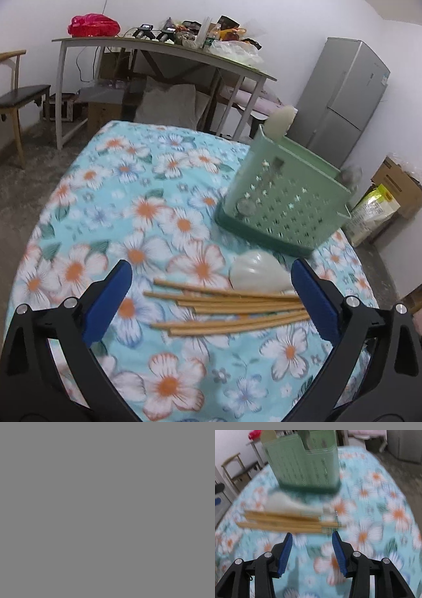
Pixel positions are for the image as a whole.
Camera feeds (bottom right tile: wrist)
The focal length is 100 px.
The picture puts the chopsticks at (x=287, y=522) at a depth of 8 inches.
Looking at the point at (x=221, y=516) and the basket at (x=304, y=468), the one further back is the point at (x=221, y=516).
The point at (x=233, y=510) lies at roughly 10 inches from the camera.
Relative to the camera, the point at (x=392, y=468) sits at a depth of 43 inches.
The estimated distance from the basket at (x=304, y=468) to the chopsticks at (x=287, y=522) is 4 inches.
